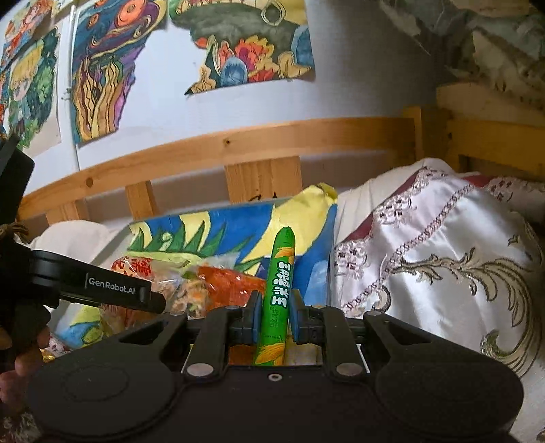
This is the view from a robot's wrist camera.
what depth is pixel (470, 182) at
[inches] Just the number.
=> 7.7
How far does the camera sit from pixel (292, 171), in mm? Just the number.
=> 391
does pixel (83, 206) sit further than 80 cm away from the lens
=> no
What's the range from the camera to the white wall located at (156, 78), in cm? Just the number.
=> 38.3
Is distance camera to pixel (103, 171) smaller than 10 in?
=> no
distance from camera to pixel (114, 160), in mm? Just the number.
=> 375
